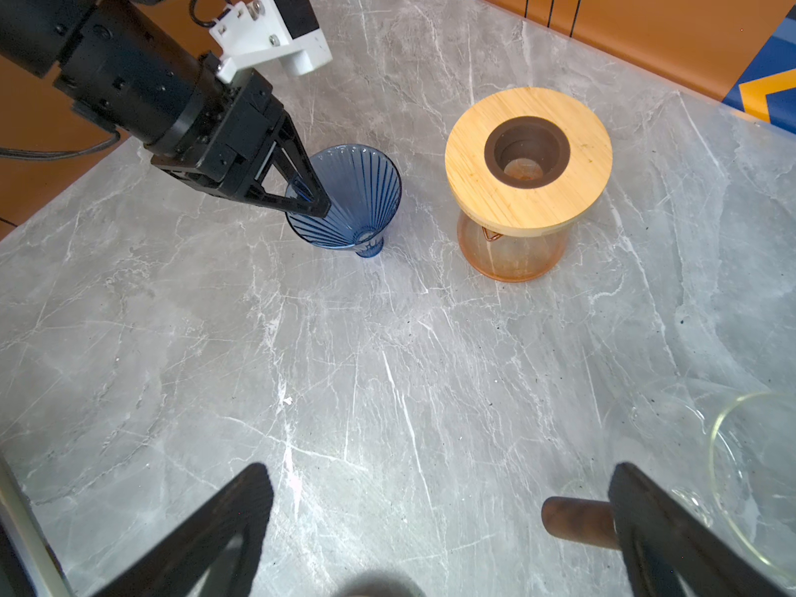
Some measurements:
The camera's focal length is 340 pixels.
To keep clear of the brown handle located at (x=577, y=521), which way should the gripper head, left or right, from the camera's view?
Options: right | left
left
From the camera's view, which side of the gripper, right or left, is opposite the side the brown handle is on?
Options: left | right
left
